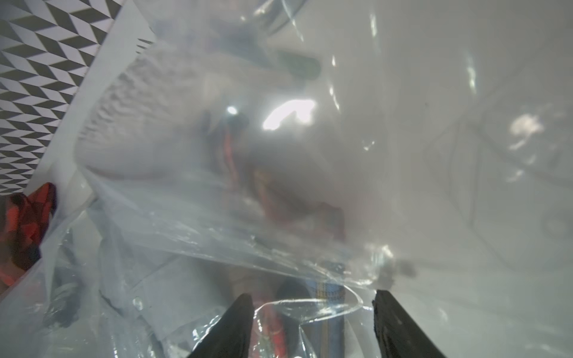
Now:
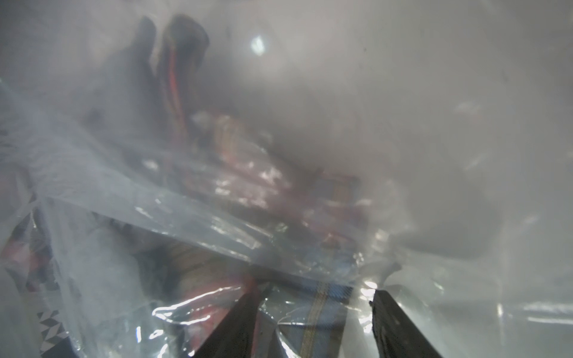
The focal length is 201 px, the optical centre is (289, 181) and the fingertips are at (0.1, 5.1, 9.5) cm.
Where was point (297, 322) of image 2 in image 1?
[315, 323]
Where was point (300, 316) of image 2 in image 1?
[317, 318]
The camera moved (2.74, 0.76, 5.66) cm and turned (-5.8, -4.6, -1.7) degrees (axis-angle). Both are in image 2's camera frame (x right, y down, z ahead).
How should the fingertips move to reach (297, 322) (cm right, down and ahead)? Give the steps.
In image 1: (315, 323)
Lens distortion: small
Without the rotation = (315, 323) rotated by (5.8, 4.6, 1.7) degrees = (326, 297)
Shift in x = 326 − 297 = 29 px
Pixels from centre = 326 − 289 = 37 px
Depth = (focal length × move right − pixels from centre × move ahead) ÷ shift = (201 × 2.74 − 37 × 5.66) ÷ 29 = (550.74 − 209.42) ÷ 29 = 341.32 ÷ 29 = 11.8 cm
Right of the camera ≈ 0.5 cm
Down from the camera ≈ 7.7 cm
Offset = (right, down, depth) − fingertips = (0.5, 7.7, 11.8) − (0.1, 5.1, 9.5) = (0.4, 2.6, 2.3) cm
Between the fingers? no
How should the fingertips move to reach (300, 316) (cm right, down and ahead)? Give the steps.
In image 1: (317, 318)
Lens distortion: small
Without the rotation = (317, 318) rotated by (5.8, 4.6, 1.7) degrees = (328, 293)
Shift in x = 328 − 300 = 28 px
Pixels from centre = 328 − 289 = 39 px
Depth = (focal length × move right − pixels from centre × move ahead) ÷ shift = (201 × 2.74 − 39 × 5.66) ÷ 28 = (550.74 − 220.74) ÷ 28 = 330 ÷ 28 = 11.8 cm
Right of the camera ≈ 0.7 cm
Down from the camera ≈ 7.4 cm
Offset = (right, down, depth) − fingertips = (0.7, 7.4, 11.8) − (0.1, 5.1, 9.5) = (0.6, 2.3, 2.3) cm
Between the fingers? no
